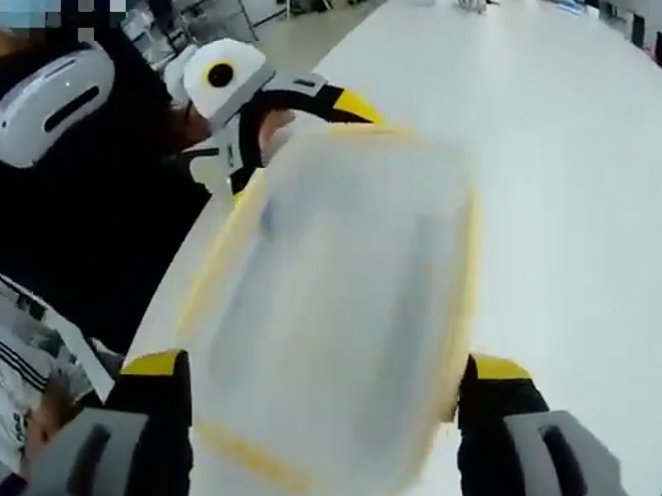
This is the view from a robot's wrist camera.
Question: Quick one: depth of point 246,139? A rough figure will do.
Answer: Approximately 24 cm.

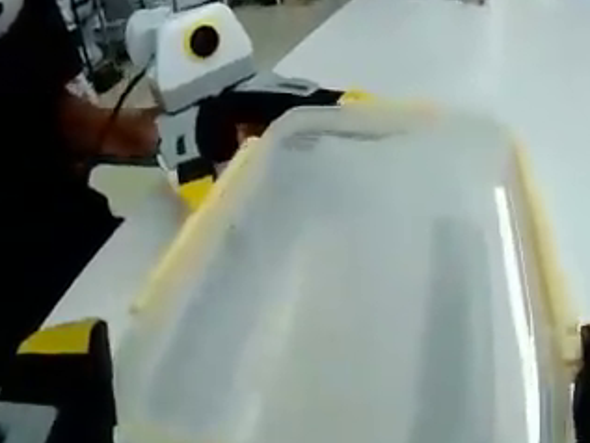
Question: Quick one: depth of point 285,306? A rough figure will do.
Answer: Approximately 22 cm.

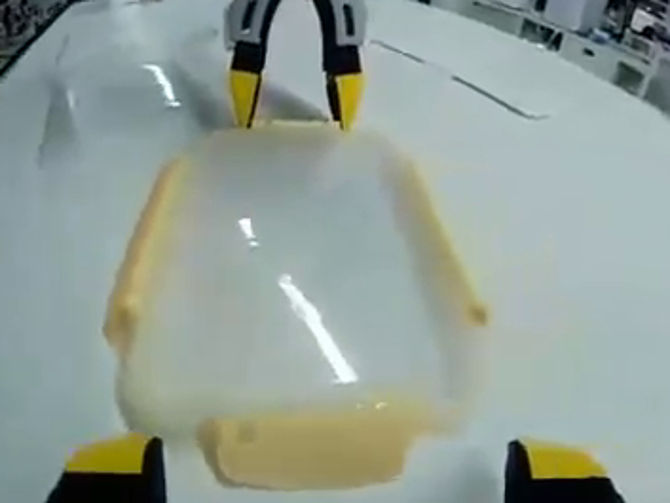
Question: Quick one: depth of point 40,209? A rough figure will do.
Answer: Approximately 20 cm.

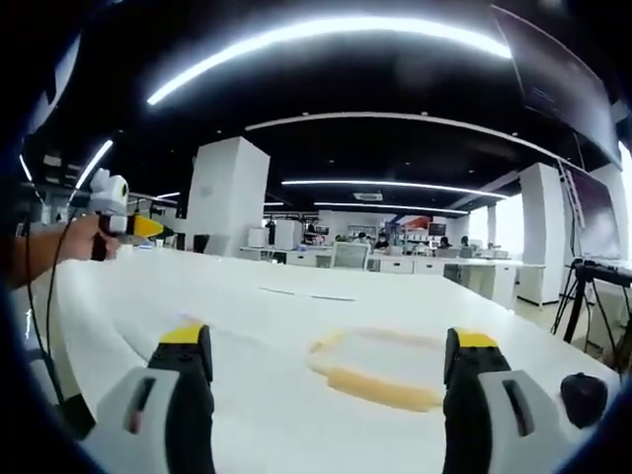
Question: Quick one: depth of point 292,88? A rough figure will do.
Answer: Approximately 203 cm.

